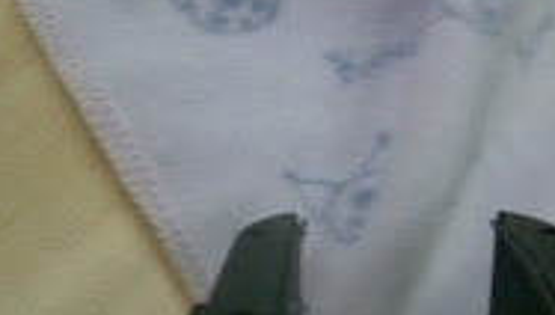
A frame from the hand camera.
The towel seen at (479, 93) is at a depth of 5.5 inches.
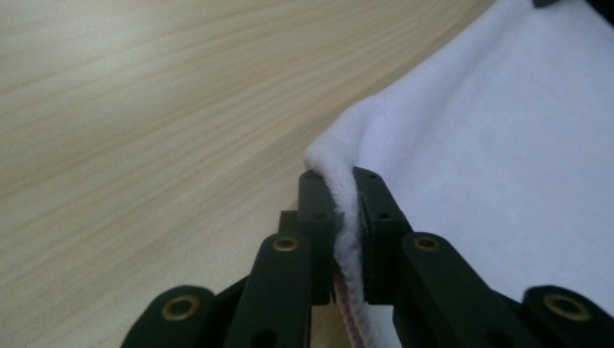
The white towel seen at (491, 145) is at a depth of 7.5 inches.
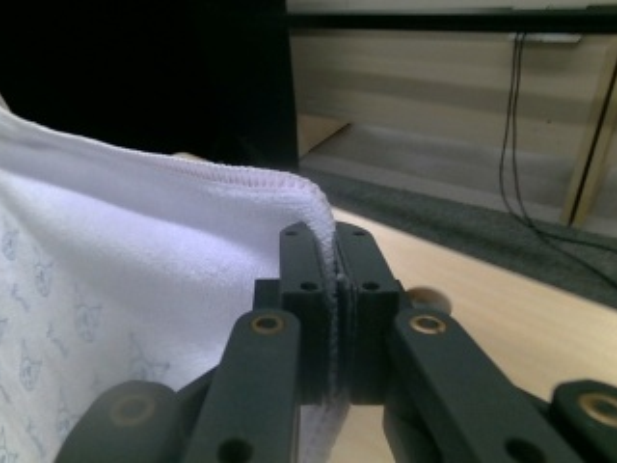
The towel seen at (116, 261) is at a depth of 7.1 inches.
